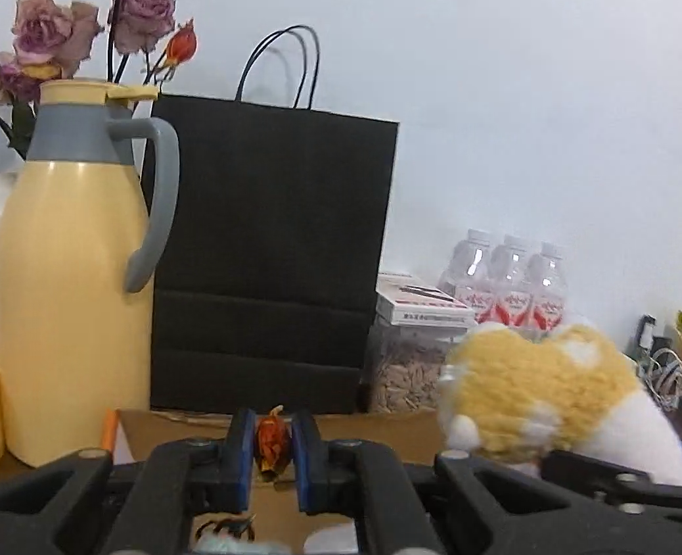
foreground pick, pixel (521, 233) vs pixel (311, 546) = pixel (311, 546)
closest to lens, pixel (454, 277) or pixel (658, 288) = pixel (454, 277)
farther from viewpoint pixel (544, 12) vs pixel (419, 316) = pixel (544, 12)
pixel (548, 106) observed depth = 25.7 inches
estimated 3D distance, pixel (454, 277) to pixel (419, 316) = 7.1 inches
